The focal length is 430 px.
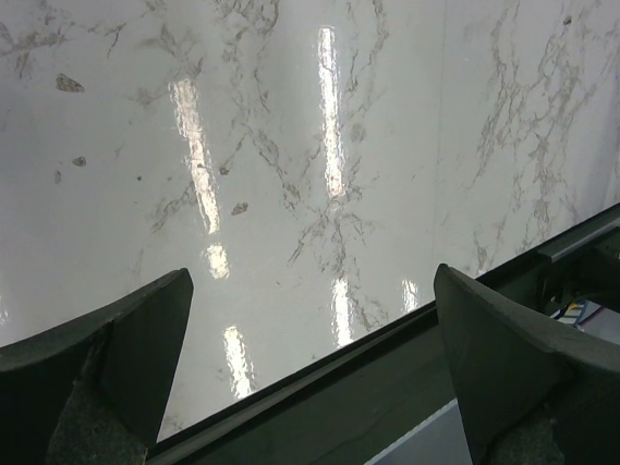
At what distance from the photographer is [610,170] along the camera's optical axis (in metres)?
0.514

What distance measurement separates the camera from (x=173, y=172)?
0.221m

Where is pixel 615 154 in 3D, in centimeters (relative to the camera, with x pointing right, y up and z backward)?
(37.0, 9.5, -50.5)

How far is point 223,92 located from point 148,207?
7.1 centimetres

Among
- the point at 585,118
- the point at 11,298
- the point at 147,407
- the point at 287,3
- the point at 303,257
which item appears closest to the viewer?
the point at 147,407

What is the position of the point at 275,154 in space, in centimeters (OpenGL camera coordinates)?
(-2.0, 4.6, -25.0)

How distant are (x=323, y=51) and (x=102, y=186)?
0.463ft

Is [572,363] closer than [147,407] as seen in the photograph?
Yes

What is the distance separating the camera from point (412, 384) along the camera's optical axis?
1.344 ft

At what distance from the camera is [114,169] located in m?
0.205

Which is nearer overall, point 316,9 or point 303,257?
point 316,9

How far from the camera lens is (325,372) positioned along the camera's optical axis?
0.340 meters

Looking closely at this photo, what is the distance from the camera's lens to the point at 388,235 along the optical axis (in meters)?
0.327

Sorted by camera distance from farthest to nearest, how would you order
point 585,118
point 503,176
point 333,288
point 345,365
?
point 585,118
point 503,176
point 345,365
point 333,288

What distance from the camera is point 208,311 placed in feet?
0.855

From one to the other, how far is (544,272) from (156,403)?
1.595ft

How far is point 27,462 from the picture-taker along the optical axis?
0.069 metres

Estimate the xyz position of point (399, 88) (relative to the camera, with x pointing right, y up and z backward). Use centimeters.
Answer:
(6.0, 9.7, -28.5)

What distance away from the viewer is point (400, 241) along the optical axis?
1.108 feet

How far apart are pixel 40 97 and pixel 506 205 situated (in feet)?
1.247

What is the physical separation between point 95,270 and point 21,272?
0.102 feet

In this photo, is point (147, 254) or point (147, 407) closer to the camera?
point (147, 407)

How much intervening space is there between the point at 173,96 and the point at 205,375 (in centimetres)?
17.2
